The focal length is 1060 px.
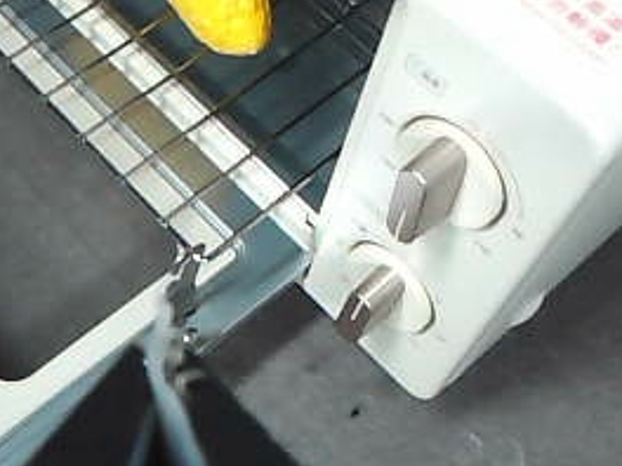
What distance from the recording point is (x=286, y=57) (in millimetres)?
467

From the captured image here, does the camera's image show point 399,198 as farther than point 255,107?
No

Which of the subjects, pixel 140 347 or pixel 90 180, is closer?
pixel 140 347

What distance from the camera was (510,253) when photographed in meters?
0.31

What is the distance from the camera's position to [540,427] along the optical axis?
0.45 meters

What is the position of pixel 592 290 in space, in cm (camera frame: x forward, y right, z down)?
(48.0, 11.9, 2.4)

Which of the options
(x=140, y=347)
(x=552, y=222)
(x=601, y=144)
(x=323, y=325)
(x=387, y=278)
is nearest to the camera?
(x=140, y=347)

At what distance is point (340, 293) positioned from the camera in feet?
1.32

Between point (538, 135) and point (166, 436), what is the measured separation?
0.19 metres

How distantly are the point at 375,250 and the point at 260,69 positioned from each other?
0.14 metres

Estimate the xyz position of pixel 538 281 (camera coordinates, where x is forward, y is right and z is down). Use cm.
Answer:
(34.5, 7.0, 1.5)

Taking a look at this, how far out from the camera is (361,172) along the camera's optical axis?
1.125 ft

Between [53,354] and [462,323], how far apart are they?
16.8cm

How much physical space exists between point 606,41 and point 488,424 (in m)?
0.21

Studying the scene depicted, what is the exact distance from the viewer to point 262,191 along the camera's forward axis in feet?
1.37

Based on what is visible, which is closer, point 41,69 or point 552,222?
point 552,222

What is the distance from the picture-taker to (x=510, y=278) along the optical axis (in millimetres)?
320

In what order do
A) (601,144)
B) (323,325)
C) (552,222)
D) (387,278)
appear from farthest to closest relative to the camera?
(323,325) > (387,278) > (552,222) > (601,144)

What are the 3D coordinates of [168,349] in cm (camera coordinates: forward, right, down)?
(12.4, -1.7, 1.4)

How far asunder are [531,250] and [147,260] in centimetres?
19.6

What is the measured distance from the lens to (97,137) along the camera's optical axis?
0.46 meters

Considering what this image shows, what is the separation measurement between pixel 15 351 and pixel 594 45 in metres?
0.26

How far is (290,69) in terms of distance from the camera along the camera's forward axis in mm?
471
